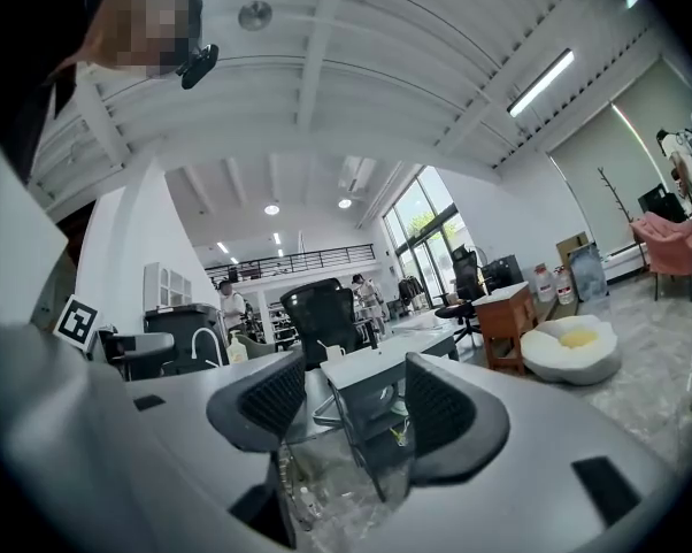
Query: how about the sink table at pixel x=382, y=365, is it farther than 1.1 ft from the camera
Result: yes
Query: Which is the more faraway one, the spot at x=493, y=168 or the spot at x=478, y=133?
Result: the spot at x=493, y=168
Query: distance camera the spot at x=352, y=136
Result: ~4.9 ft
